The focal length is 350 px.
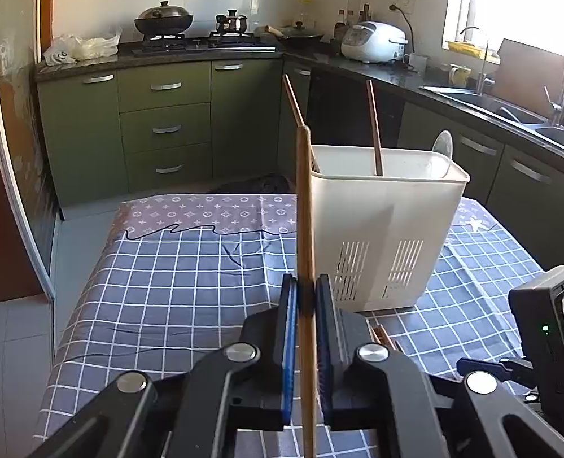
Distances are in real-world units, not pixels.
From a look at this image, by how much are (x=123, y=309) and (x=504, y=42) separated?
63.93 inches

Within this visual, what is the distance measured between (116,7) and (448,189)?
2084 mm

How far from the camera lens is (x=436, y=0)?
1.32 m

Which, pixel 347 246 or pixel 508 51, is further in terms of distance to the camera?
pixel 508 51

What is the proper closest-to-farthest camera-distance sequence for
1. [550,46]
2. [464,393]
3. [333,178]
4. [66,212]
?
[464,393], [333,178], [550,46], [66,212]

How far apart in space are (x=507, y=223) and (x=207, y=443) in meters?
1.00

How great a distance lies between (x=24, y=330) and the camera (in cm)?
102.5

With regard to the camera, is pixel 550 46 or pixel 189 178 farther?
pixel 189 178

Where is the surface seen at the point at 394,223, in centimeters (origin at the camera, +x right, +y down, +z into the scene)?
(9.3, -0.3, 27.9)

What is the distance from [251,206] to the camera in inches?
19.96

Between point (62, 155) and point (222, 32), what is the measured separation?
108.5 centimetres

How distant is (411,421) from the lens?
0.06 m

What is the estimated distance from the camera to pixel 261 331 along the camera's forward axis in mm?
91

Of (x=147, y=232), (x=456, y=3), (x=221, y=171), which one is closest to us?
(x=147, y=232)

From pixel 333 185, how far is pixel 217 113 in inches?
62.91

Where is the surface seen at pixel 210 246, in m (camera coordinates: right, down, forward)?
(-0.089, 0.022, 0.427)

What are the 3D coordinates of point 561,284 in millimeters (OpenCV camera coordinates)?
(151, 34, 143)

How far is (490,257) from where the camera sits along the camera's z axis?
0.43m

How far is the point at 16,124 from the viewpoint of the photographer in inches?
38.01

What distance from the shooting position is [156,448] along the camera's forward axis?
63mm

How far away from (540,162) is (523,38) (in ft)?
2.88

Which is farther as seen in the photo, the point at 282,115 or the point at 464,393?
the point at 282,115

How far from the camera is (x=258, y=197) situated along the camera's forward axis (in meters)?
0.53
